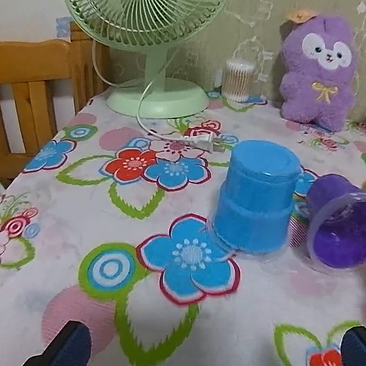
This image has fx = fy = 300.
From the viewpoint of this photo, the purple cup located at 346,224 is 0.265 meters away.
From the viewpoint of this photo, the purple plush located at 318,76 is 0.455 meters away.
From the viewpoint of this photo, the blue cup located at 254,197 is 0.216 meters away.
